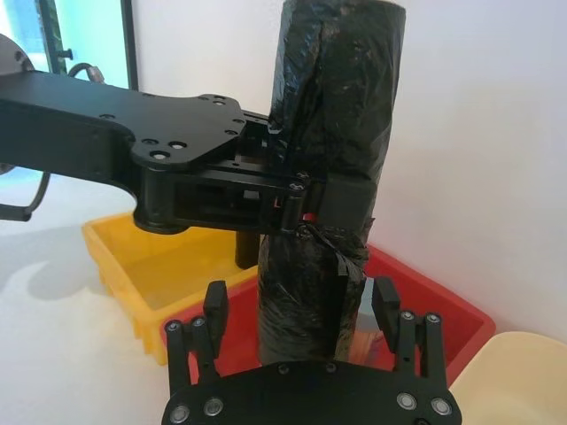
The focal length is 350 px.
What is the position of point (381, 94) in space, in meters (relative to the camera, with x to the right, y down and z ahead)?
(0.030, -0.036, 0.107)

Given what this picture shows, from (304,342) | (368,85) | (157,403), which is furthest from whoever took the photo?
(157,403)

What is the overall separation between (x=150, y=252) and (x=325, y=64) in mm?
402

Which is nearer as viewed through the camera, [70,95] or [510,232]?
[70,95]

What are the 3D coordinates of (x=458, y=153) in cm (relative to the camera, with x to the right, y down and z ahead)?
(16.0, -5.3, 31.9)

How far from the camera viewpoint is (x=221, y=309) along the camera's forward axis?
0.506 feet

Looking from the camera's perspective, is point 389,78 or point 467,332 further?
point 467,332

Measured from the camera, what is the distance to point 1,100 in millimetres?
112

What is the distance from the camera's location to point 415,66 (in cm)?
32.8

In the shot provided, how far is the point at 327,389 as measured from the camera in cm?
10.4

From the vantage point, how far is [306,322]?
0.493 ft

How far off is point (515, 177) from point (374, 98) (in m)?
0.247

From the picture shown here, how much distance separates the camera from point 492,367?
0.304 meters

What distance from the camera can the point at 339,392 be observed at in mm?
103

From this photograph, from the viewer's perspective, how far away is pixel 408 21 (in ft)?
1.056

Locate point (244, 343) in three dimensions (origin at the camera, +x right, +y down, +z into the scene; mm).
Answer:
(-38, 131, 346)

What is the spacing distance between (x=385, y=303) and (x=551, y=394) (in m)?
0.260

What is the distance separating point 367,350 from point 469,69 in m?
0.259

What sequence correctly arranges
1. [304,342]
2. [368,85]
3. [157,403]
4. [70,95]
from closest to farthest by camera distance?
[368,85], [70,95], [304,342], [157,403]

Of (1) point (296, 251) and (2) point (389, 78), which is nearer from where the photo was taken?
(2) point (389, 78)

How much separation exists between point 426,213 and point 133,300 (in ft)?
0.952

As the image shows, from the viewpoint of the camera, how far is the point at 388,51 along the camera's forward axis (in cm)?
10.1

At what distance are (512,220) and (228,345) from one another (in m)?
0.281
